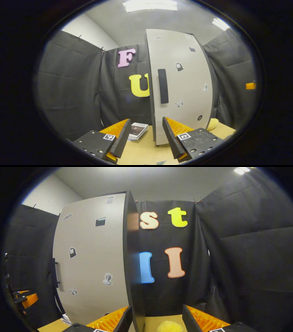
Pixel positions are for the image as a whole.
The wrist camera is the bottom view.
How far away does point column 213, row 272 sit from the point where this was shot?

roughly 69.7cm

Find the depth of point column 154, row 195.

roughly 109.1cm

Point column 84, row 296 further away than point column 225, row 307? (Y/N)

N

closer to camera: point column 99, row 249 or point column 237, row 258?

point column 99, row 249

How far apart, point to point, are point column 99, row 249 and point column 72, row 285?

roughly 18.5cm

At what distance from the camera does point column 72, row 285 appear?

roughly 28.2cm

Give an estimate of the distance between point column 213, row 272 and point column 154, row 195.

roughly 114.1cm

What is the true 3D distance from point column 84, row 296 to point column 225, row 307?

roughly 89.0cm

